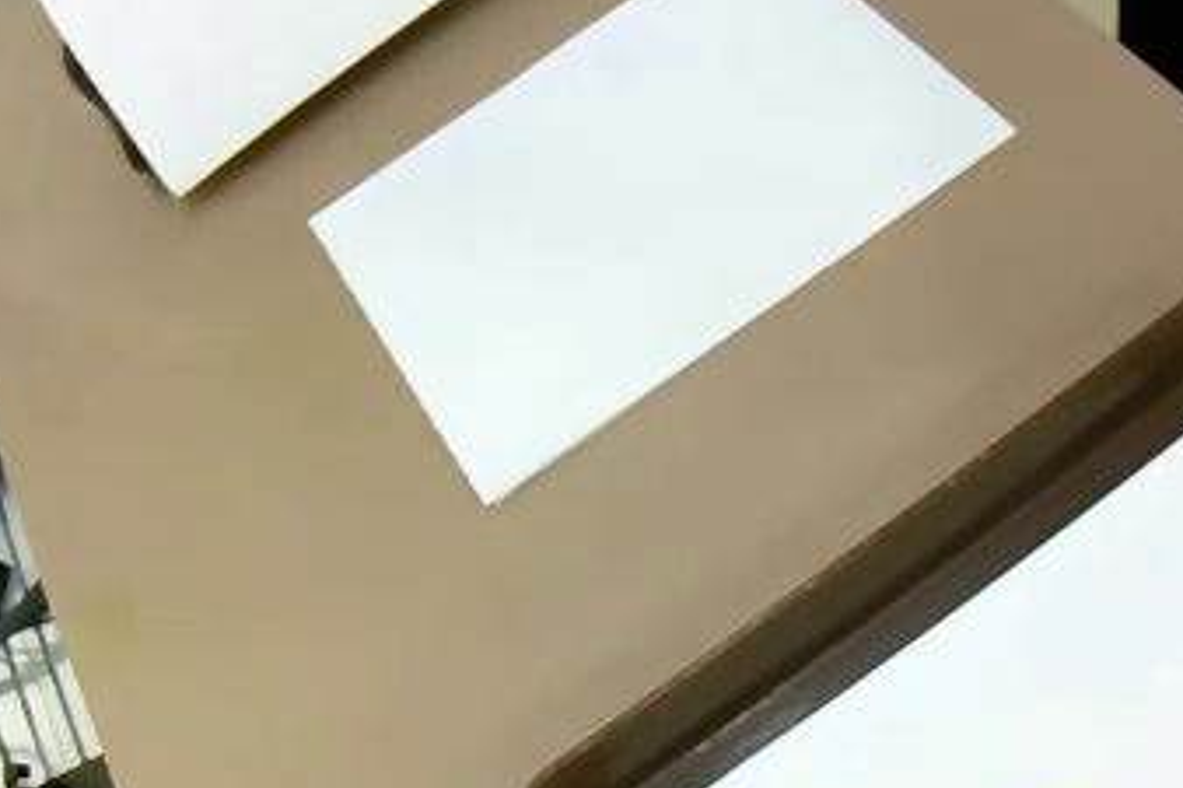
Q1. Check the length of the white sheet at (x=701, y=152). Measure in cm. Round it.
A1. Approximately 29cm

